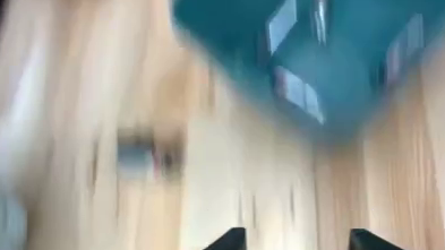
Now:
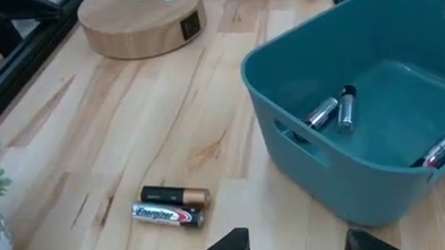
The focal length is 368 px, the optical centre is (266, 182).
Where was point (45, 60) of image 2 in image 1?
[4, 9]
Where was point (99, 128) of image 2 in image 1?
[71, 78]
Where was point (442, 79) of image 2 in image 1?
out of view
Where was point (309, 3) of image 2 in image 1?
out of view
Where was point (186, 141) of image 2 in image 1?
[153, 78]
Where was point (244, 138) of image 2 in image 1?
[206, 66]
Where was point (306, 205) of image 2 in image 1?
[271, 128]
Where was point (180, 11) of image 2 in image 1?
out of view
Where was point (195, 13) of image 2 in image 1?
out of view
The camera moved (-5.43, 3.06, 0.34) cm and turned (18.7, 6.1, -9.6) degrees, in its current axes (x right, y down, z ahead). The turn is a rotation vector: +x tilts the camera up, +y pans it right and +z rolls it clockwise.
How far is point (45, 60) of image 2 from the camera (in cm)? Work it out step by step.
Match in image 1: (4, 9)
Lens distortion: small
Without the rotation = (4, 9) rotated by (-18.7, -6.1, 9.6) degrees = (-3, 91)
Disparity in x = -3 - 45 = -48 px
Pixels from centre = -3 - 266 = -269 px
Depth = (focal length × move right - pixels from centre × move ahead) / disparity = (368 × (-5.43) - (-269) × 0.34) / (-48) = (-1998.24 - (-91.46)) / (-48) = -1906.78 / (-48) = 39.7 cm
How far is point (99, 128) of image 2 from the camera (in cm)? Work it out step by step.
Match in image 1: (71, 78)
Lens distortion: small
Without the rotation = (71, 78) rotated by (-18.7, -6.1, 9.6) degrees = (40, 164)
Disparity in x = 40 - 99 = -59 px
Pixels from centre = 40 - 266 = -226 px
Depth = (focal length × move right - pixels from centre × move ahead) / disparity = (368 × (-5.43) - (-226) × 0.34) / (-59) = (-1998.24 - (-76.84)) / (-59) = -1921.4 / (-59) = 32.6 cm
